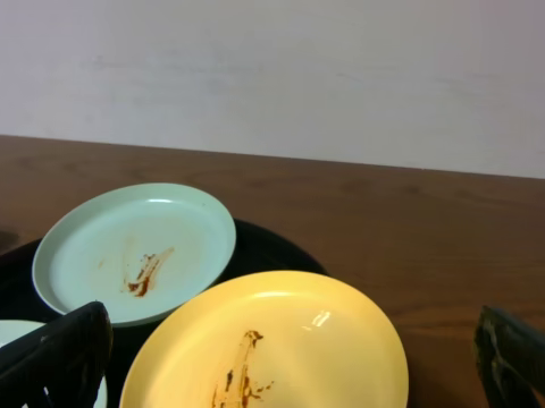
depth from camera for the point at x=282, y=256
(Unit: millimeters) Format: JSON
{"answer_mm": 370}
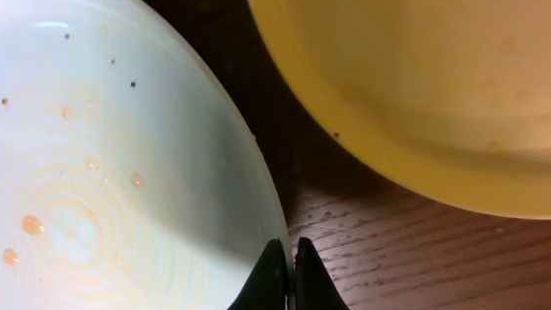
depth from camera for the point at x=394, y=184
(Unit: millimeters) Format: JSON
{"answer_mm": 120}
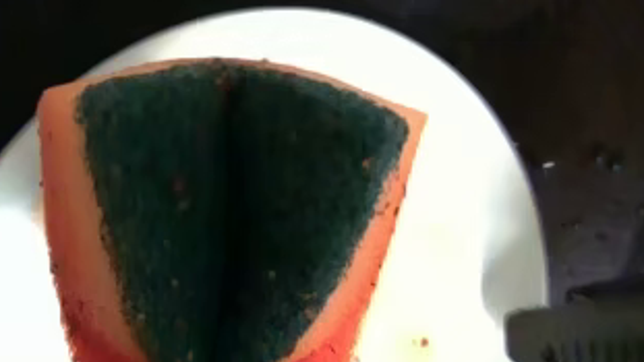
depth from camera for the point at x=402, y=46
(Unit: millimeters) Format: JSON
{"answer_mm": 198}
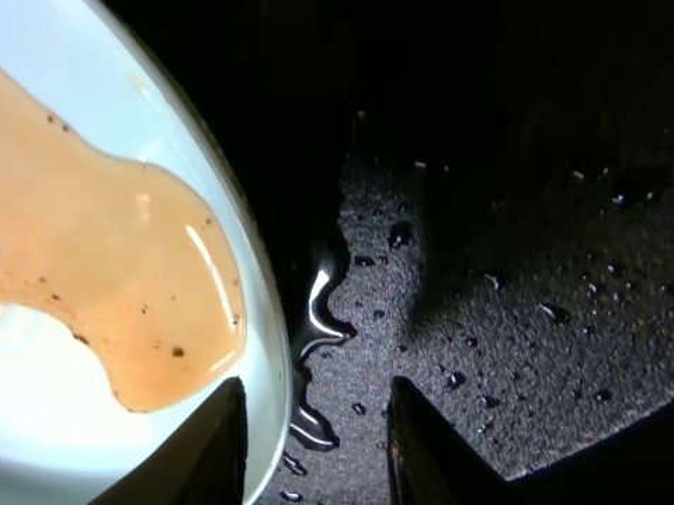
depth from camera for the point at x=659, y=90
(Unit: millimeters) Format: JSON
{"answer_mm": 75}
